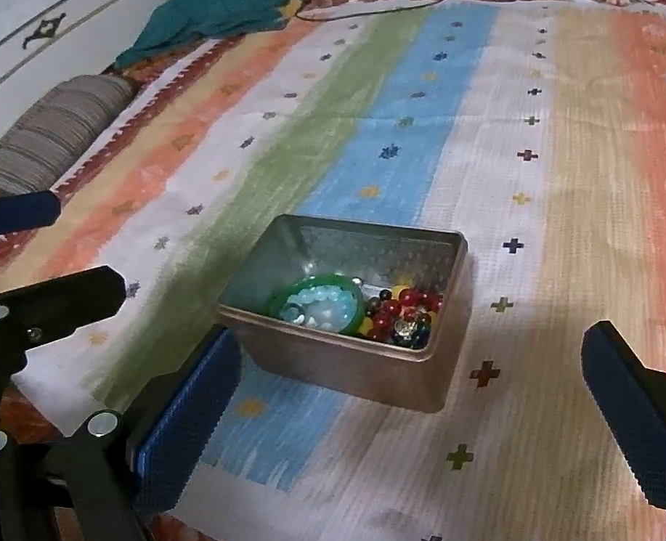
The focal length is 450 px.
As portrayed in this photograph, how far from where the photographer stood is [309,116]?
54.1 cm

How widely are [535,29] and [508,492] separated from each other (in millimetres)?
641

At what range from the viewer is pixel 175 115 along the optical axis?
66.9 centimetres

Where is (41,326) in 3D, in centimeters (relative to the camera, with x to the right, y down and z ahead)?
(-9.0, 2.0, 11.4)

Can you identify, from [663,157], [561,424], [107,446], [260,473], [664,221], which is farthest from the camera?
[663,157]

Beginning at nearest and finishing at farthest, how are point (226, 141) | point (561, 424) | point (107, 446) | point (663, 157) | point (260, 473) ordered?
point (107, 446), point (561, 424), point (260, 473), point (663, 157), point (226, 141)

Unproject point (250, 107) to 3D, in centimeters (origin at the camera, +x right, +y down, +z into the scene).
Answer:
(-12.3, -22.6, 60.0)

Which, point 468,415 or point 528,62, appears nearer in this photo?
point 468,415

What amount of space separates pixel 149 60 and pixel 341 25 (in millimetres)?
474

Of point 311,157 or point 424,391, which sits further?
point 311,157

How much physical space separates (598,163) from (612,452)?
26.9 cm

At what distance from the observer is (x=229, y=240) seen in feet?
1.36

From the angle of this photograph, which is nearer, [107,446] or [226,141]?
[107,446]

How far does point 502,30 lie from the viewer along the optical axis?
1.894 feet

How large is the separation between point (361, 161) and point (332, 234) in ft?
0.53

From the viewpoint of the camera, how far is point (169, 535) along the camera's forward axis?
0.22 m

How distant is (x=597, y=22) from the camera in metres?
0.53

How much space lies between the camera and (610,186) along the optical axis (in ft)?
1.08

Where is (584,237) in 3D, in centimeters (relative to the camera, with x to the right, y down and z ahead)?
(19.3, -2.2, 30.7)

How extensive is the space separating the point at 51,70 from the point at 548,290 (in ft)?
3.79

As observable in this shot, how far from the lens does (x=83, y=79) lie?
0.76 m

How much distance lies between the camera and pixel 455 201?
37.5 cm

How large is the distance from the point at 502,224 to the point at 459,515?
23.1cm
